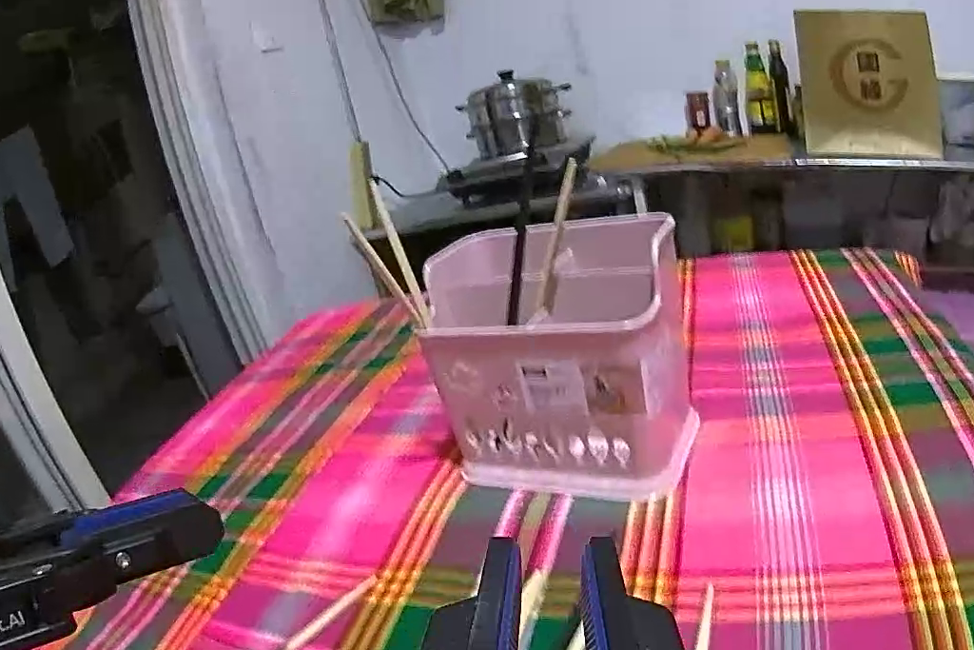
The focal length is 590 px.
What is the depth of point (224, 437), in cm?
53.2
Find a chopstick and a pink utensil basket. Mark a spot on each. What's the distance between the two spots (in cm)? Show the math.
Chopstick: pixel (346, 601), depth ≈ 31.0 cm
Pink utensil basket: pixel (574, 400), depth ≈ 31.7 cm
Offset across the image ≈ 17.3 cm
Depth offset = 31.7 − 31.0 = 0.7 cm
Straight-line distance = √(offset across the image² + depth offset²) = √(17.3² + 0.7²) = 17.3 cm
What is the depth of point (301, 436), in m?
0.492
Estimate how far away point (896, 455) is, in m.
0.304
